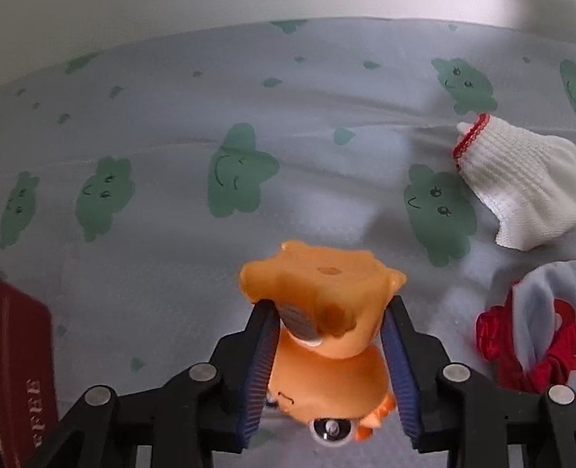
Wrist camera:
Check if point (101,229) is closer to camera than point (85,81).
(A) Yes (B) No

(A)

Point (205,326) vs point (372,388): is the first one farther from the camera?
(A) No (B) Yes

(B)

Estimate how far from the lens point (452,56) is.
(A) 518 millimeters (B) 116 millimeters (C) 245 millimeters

(C)

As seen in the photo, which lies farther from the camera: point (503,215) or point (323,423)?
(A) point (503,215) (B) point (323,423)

(A)

